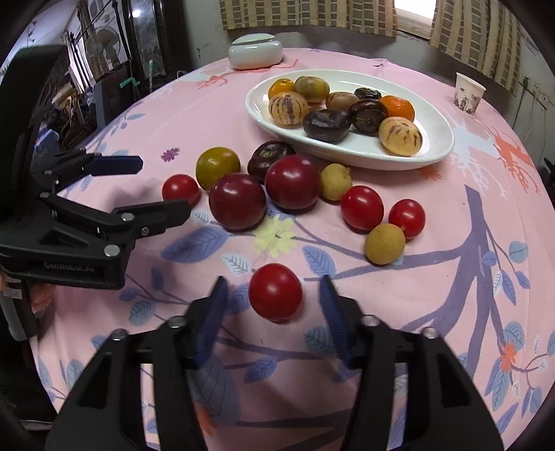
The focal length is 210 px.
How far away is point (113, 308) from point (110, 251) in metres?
0.098

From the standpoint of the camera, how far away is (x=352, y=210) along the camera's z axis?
0.446 ft

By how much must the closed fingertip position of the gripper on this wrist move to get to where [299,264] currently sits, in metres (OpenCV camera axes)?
(0.015, -0.012, 0.008)

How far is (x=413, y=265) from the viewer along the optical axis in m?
0.125

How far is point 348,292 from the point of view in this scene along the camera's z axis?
0.122 metres

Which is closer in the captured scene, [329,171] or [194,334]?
[194,334]

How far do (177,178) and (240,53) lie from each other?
1.398ft

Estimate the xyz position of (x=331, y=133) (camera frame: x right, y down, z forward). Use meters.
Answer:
(0.052, -0.086, 0.179)

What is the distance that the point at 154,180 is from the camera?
0.201 metres

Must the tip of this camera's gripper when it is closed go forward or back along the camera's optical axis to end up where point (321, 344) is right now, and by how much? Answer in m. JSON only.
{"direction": "back", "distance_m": 0.024}

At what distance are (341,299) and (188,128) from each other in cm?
28.0

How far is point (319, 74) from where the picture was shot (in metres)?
0.276

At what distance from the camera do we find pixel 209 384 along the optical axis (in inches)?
3.71

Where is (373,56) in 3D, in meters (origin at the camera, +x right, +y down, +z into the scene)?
(0.475, -0.823, 0.702)

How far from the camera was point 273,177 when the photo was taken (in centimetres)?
14.3

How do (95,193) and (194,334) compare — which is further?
(95,193)

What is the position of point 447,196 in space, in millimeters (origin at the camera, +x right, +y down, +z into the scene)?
(166, -29, 154)

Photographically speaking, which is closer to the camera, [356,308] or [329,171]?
[356,308]

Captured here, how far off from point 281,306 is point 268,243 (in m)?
0.055

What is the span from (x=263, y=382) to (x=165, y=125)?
34.2 centimetres

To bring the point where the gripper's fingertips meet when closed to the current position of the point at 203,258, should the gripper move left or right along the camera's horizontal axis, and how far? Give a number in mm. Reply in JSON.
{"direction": "left", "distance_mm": 52}

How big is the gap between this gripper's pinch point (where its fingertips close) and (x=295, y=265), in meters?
0.018

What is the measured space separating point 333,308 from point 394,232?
2.52 inches

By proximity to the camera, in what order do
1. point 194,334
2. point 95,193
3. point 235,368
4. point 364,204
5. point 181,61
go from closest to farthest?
1. point 194,334
2. point 235,368
3. point 364,204
4. point 95,193
5. point 181,61

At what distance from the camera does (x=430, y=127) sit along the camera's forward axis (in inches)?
7.73

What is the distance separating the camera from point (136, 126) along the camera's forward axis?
0.948ft

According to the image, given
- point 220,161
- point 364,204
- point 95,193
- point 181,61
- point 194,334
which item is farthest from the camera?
point 181,61
